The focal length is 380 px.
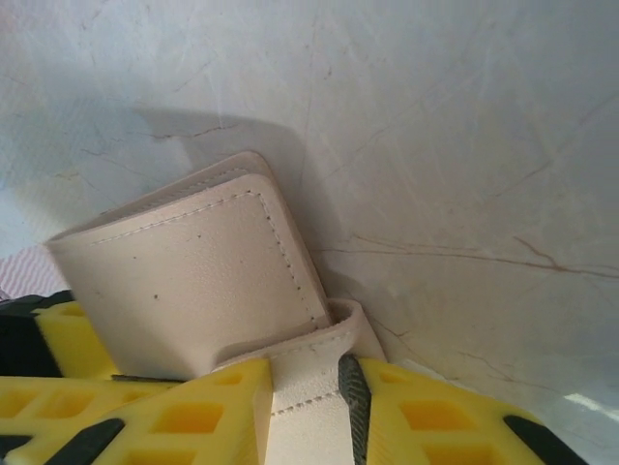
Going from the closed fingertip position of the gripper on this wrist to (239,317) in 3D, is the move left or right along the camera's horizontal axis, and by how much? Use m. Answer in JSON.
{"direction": "left", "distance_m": 0.017}

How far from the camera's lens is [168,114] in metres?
0.101

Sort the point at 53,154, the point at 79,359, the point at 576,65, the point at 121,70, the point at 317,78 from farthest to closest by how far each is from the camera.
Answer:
the point at 53,154
the point at 79,359
the point at 121,70
the point at 317,78
the point at 576,65

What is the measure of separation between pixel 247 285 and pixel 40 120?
0.422 feet

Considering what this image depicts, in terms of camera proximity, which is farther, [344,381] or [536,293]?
[344,381]

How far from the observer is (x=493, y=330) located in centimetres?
7.3

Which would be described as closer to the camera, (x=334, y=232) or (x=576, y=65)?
(x=576, y=65)

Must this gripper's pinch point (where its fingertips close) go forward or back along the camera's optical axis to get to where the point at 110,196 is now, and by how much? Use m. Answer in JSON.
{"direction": "forward", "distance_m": 0.054}

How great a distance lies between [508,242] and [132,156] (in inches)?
4.35

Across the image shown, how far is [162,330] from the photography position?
99mm

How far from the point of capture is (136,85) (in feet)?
0.338

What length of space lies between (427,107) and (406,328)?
5.0 cm

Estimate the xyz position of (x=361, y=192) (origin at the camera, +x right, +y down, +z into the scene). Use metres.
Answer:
(0.011, -0.008, 0.076)

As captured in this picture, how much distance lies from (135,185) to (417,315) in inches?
4.01

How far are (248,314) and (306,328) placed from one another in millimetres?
14

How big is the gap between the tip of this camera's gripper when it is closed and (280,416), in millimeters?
14

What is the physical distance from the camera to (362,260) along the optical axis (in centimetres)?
8.5

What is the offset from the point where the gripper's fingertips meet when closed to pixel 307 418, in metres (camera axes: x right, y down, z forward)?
(-0.001, 0.011, 0.002)

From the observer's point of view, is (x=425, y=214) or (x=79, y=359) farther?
(x=79, y=359)

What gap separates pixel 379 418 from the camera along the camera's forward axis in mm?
64

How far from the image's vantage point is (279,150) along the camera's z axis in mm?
83

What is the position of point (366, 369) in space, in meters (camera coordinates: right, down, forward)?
(0.013, 0.029, 0.081)

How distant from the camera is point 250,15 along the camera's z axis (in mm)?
71

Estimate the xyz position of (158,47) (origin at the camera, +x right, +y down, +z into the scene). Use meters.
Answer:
(-0.035, -0.045, 0.091)

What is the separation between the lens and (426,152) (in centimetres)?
6.4

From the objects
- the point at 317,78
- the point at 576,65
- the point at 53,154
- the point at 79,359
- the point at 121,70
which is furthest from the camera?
the point at 53,154
